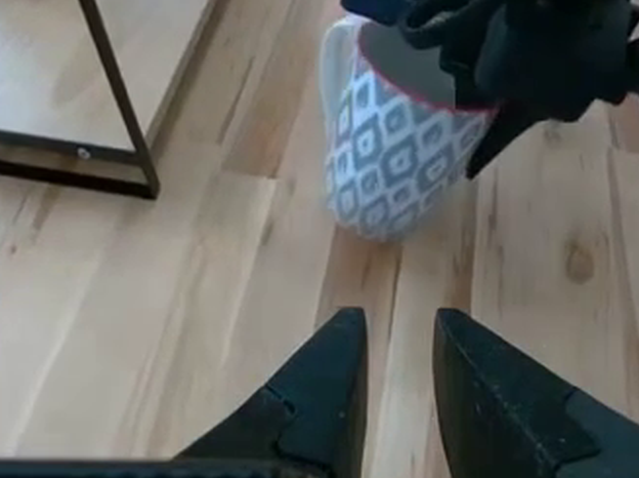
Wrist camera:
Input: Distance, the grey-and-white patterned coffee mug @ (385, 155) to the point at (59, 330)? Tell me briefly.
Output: 0.206 m or so.
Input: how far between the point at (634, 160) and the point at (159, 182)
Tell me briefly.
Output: Close to 0.323 m.
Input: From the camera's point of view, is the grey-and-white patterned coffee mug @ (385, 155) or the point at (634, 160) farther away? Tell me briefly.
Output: Looks like the point at (634, 160).
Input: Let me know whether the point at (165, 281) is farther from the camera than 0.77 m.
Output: No.
